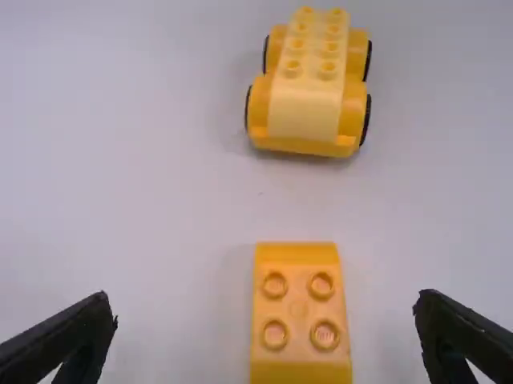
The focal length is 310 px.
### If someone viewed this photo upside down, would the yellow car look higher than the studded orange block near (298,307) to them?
No.

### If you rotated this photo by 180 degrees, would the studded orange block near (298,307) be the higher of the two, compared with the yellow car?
Yes.

